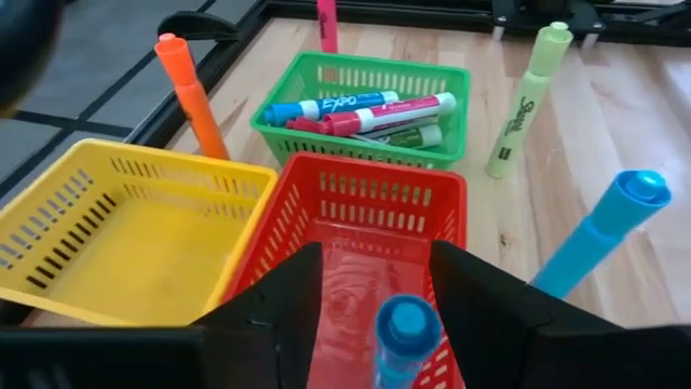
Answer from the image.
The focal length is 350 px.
The end effector points straight at the blue marker near x=405, y=323 after shifting 5 millimetres right and 8 millimetres down.
The remaining forward travel before the fingers are even with the red bin near x=390, y=189 is 123 millimetres.
The sideways correction needed to align the end effector with the red bin near x=390, y=189 is 18 millimetres right.
Along the gripper's pointing direction, the yellow bin near x=108, y=238 lies ahead of the fingertips by 132 millimetres.
The lateral move that lines the hand up with the yellow bin near x=108, y=238 is 187 millimetres left.
